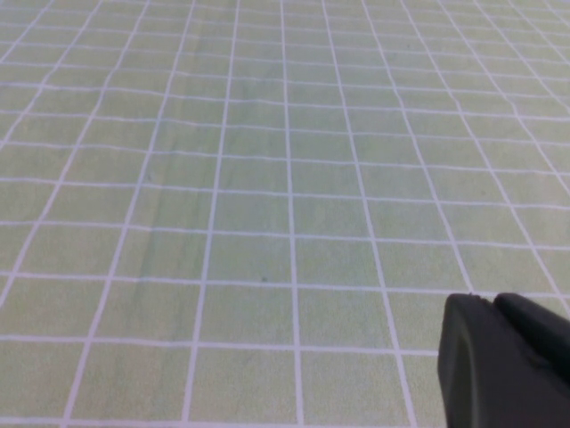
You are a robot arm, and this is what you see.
How far does the camera sit from pixel (194, 238) (mm)?
308 mm

In this photo, does the green tabletop located at (268, 178) lie less than 230 mm from the point the shot was taken from? (yes/no)
no

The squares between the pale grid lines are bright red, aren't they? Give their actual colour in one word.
Green

How much distance lies between the green tabletop located at (268, 178) and pixel (354, 74), point to point (mm)?
181 mm

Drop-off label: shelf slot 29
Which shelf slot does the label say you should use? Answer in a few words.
Slot 29

In this picture, how far from the camera is pixel (158, 117) (mm)?
405 mm

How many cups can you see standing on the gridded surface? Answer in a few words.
There are none.

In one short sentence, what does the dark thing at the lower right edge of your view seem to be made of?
It seems to be made of dark plastic or rubber.

